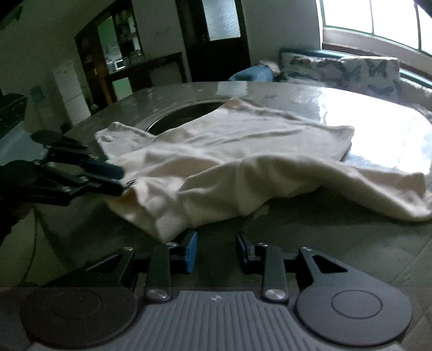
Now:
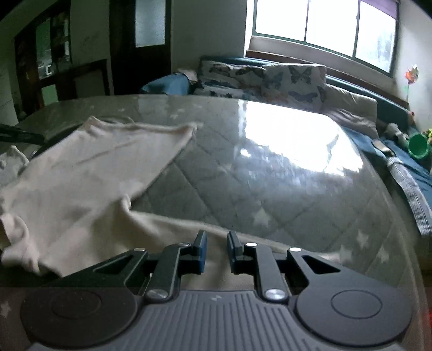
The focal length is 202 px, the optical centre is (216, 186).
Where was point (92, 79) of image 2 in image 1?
[168, 72]
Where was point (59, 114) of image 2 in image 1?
[162, 96]
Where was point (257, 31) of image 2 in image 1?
[327, 23]
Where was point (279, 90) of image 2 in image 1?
[359, 84]
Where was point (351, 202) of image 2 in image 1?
out of view
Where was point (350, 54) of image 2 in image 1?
[416, 47]
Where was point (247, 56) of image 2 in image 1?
[323, 48]
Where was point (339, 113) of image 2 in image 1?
[415, 109]
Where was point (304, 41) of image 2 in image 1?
[372, 33]
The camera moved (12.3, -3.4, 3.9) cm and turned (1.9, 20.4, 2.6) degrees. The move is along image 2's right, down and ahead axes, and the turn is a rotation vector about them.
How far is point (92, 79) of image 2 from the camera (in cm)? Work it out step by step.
Same point in image 1: (168, 72)
Lens distortion: too large to triangulate
Estimated depth ≈ 208.5 cm
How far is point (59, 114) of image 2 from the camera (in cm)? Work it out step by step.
Same point in image 1: (162, 96)
Lens distortion: too large to triangulate
Estimated depth ≈ 49.4 cm
